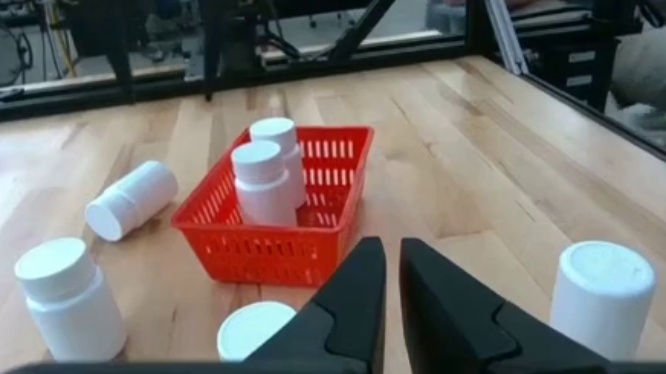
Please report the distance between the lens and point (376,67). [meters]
around 0.731 m
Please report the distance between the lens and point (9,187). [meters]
around 0.516 m
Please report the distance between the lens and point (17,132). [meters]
around 0.644 m
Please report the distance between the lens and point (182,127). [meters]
around 0.606 m
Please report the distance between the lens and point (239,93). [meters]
around 0.687 m
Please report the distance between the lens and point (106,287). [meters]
around 0.291 m
